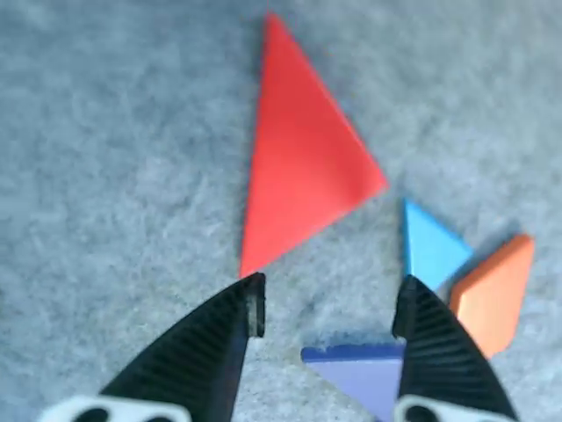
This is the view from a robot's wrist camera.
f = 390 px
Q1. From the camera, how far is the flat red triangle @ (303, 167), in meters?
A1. 0.143 meters.

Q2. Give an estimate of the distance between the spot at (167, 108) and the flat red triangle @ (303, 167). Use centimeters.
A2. 5.3 centimeters.

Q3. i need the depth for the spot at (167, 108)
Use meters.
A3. 0.142 meters.

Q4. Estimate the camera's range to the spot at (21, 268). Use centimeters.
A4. 16.7 centimeters.

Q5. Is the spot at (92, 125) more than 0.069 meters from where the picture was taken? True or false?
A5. True.

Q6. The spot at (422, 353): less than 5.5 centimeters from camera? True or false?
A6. False.

